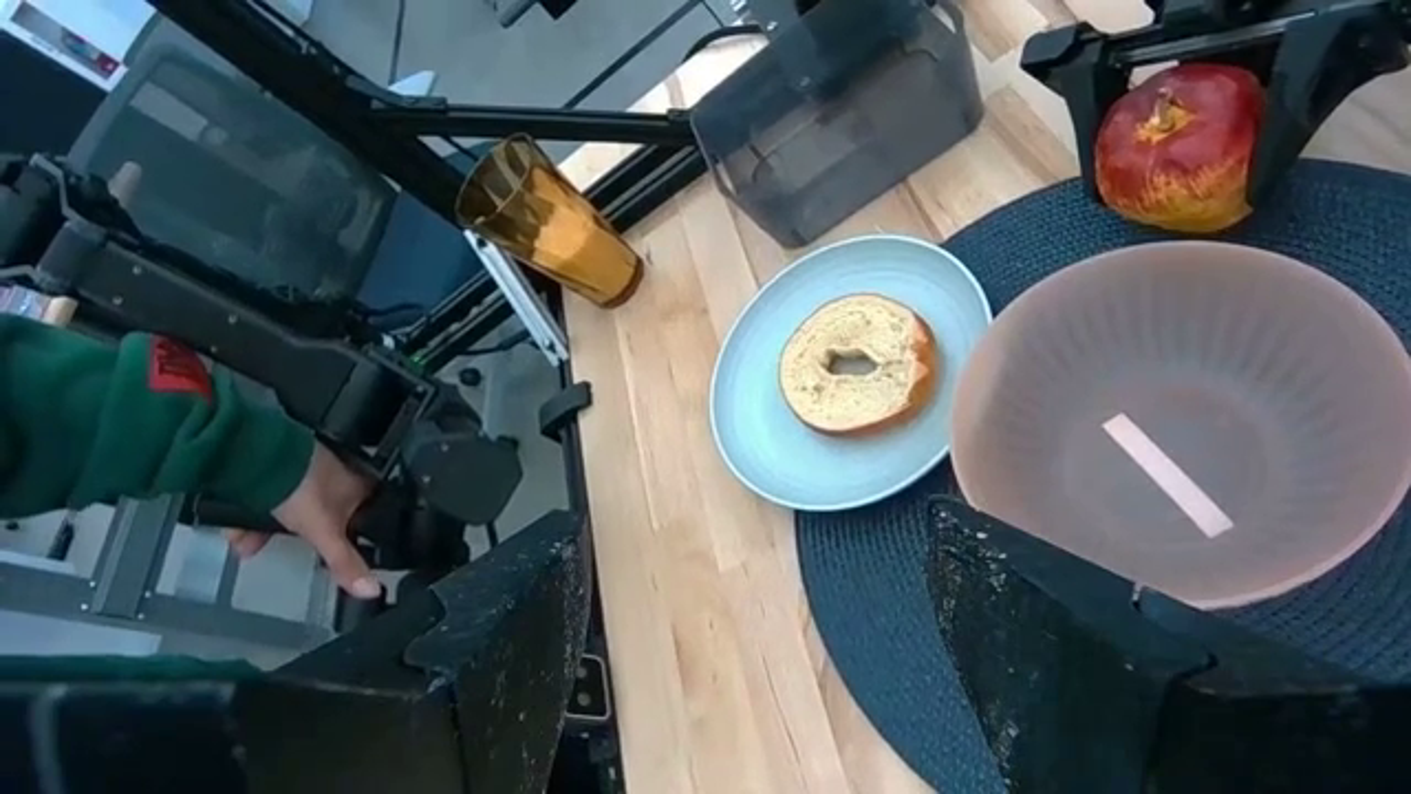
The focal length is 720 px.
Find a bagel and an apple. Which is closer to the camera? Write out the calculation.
Bagel: at (856, 360), depth ≈ 46.6 cm
Apple: at (1182, 146), depth ≈ 33.8 cm
Compare the depths: 33.8 < 46.6
Answer: apple
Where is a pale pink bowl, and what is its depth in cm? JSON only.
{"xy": [1202, 420], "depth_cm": 34.9}
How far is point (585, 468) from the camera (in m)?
0.598
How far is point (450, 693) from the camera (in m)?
0.060
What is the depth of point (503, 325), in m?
0.771
